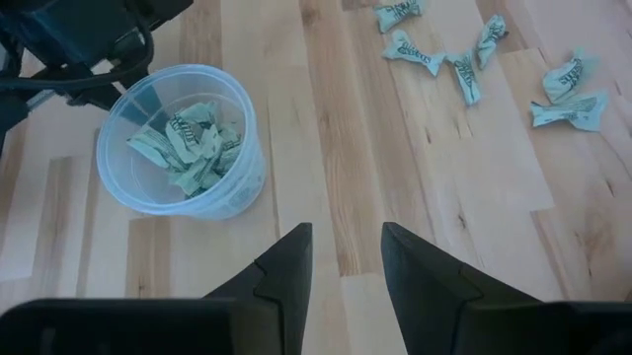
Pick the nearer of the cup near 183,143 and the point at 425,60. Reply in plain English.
Depth-wise, of the cup near 183,143 and the point at 425,60, the nearer is the cup near 183,143.
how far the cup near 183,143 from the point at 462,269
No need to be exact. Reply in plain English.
The cup near 183,143 and the point at 462,269 sit about 8in from each other.
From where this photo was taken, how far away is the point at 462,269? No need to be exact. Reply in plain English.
The camera sees the point at 462,269 at a depth of 3in.
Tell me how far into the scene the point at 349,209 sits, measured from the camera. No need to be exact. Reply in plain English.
The point at 349,209 lies at roughly 10in from the camera.
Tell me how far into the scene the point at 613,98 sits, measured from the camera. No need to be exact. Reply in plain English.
Along the camera's viewing axis, the point at 613,98 is 11in out.
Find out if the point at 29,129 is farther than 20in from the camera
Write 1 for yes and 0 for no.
0
